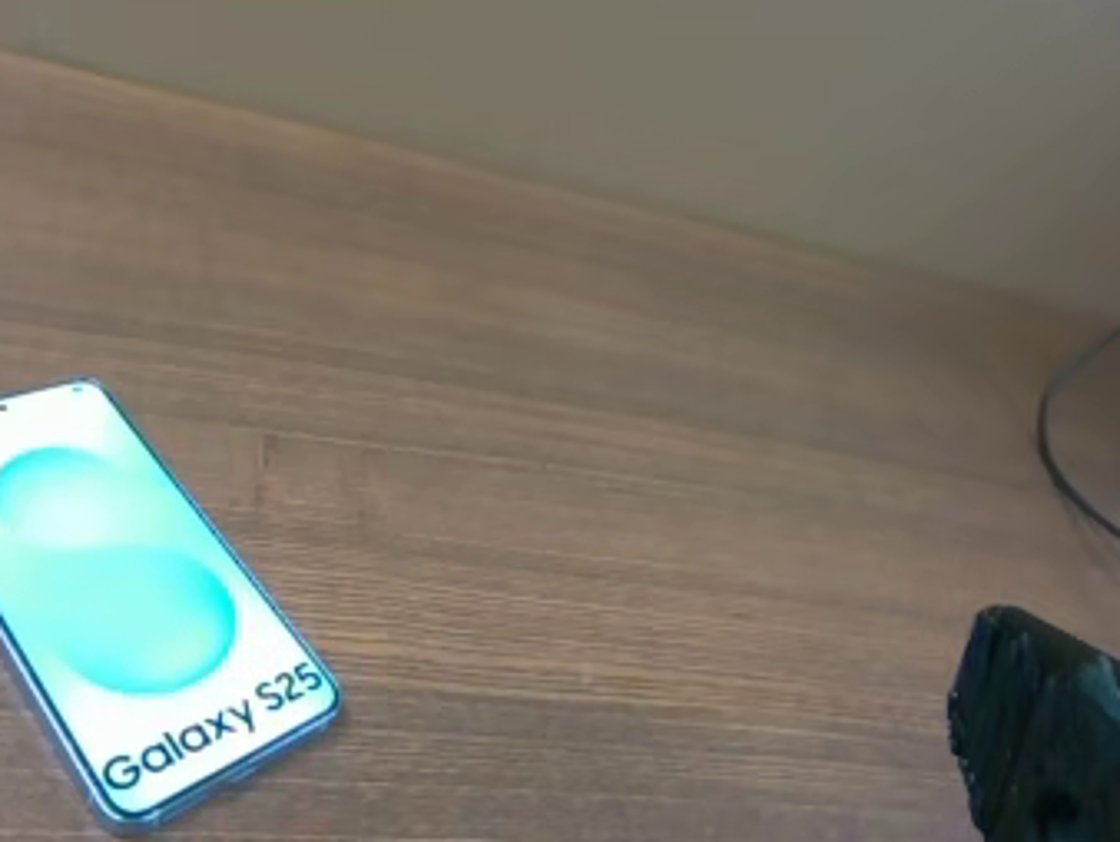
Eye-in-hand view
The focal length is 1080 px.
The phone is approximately 2.7 inches in width.
